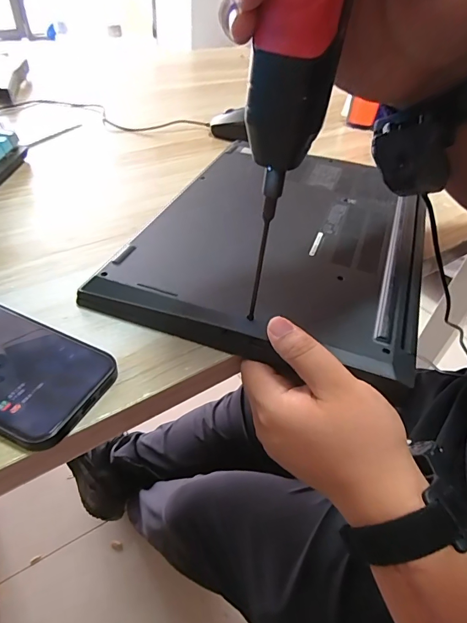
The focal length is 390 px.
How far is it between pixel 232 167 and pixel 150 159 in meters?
0.123

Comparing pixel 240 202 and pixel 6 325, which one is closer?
pixel 6 325

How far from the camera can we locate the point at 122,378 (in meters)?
0.247

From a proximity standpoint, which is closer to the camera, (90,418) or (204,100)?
(90,418)

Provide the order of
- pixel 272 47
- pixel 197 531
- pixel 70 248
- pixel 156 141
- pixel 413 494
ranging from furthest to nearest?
1. pixel 156 141
2. pixel 197 531
3. pixel 70 248
4. pixel 413 494
5. pixel 272 47

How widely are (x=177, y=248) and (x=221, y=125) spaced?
0.312 meters

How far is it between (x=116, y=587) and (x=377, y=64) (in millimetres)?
898

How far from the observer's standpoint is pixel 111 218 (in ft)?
1.297

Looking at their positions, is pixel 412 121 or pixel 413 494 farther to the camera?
pixel 412 121

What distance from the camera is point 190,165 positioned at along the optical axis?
0.500 metres

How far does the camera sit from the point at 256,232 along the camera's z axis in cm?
34.0

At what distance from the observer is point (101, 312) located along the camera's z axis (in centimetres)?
28.9

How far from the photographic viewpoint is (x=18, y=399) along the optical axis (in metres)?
0.215

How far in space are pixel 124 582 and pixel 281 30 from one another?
0.897m

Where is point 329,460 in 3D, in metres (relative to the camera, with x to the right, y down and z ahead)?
(0.055, 0.088, 0.216)

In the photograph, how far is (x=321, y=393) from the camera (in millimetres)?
224

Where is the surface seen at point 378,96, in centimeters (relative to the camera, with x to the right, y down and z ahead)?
(7.8, -11.2, 23.2)

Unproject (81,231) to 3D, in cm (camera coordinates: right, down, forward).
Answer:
(-13.9, -6.7, 36.9)

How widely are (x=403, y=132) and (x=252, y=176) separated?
19.9 centimetres

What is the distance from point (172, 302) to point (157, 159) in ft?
0.964

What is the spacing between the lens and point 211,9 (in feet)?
5.787

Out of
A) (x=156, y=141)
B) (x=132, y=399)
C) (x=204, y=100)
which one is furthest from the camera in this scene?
(x=204, y=100)

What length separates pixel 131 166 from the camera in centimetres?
48.9
